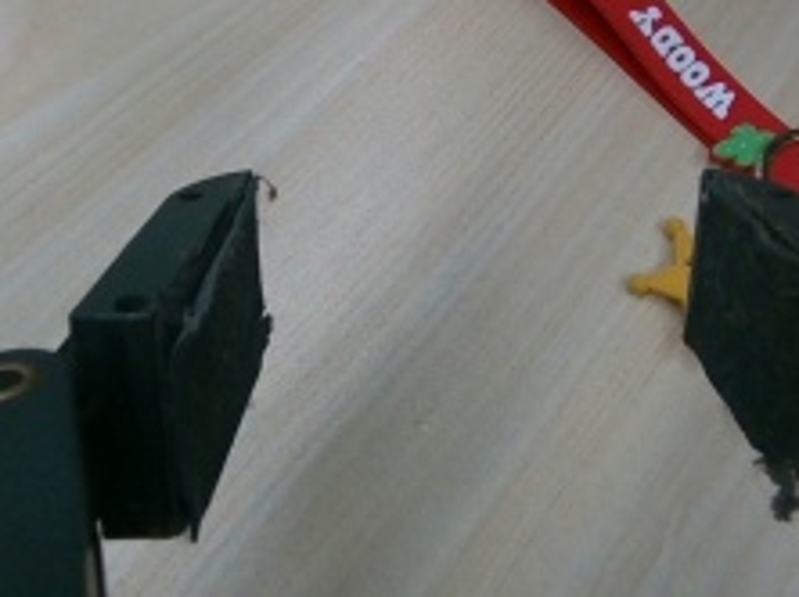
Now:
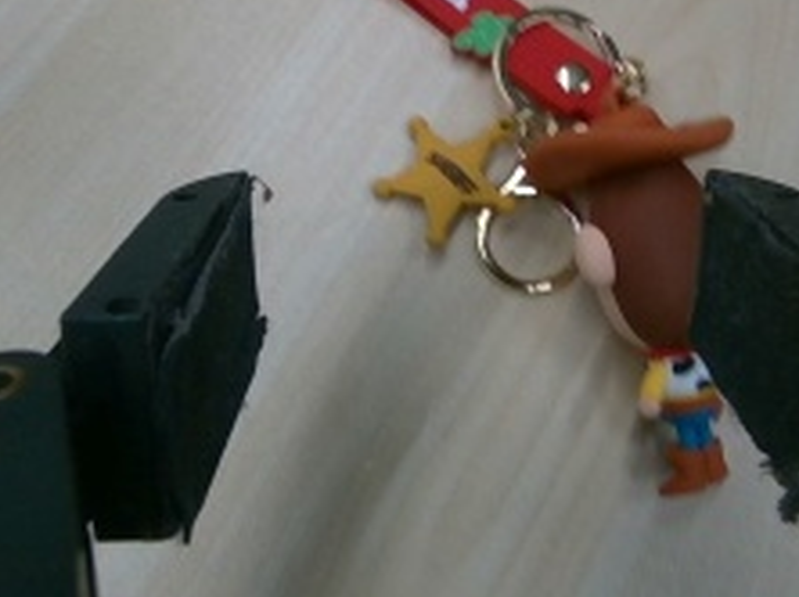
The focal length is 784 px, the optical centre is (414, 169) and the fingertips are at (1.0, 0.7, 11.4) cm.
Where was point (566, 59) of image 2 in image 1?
out of view
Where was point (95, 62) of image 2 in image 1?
[361, 120]
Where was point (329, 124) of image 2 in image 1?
[584, 212]
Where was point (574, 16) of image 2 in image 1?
out of view
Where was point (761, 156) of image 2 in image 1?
out of view
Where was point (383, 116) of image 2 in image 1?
[637, 213]
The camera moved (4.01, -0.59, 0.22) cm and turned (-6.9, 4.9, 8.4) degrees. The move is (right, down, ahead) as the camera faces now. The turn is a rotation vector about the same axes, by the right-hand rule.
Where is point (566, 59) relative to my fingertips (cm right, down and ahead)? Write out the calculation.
In image 1: out of view, so can't triangulate
Estimated depth ≈ 17.2 cm
Right of the camera = (x − centre x) × depth / focal length = (566 − 414) × 17.2 / 784 = 3.3 cm
Down from the camera = (y − centre y) × depth / focal length = (59 − 169) × 17.2 / 784 = -2.4 cm
From the fingertips = (right, down, depth) − fingertips = (3.3, -2.4, 17.2) − (1.0, 0.7, 11.4) = (2.3, -3.1, 5.8) cm
Between the fingers? no
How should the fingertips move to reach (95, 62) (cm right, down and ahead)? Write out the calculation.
In image 1: (361, 120)
Lens distortion: small
Corrected for the turn = (361, 120) rotated by (6.9, -4.9, -8.4) degrees = (278, 37)
Disparity in x = 278 − 95 = 183 px
Pixels from centre = 278 − 414 = -136 px
Depth = (focal length × move right − pixels from centre × move ahead) / disparity = (784 × 4.01 − (-136) × 0.22) / 183 = (3143.84 − (-29.92)) / 183 = 3173.76 / 183 = 17.3 cm
Right of the camera = (x − centre x) × depth / focal length = (95 − 414) × 17.3 / 784 = -7.0 cm
Down from the camera = (y − centre y) × depth / focal length = (62 − 169) × 17.3 / 784 = -2.4 cm
From the fingertips = (right, down, depth) − fingertips = (-7.0, -2.4, 17.3) − (1.0, 0.7, 11.4) = (-8.0, -3.1, 5.9) cm
Between the fingers? no
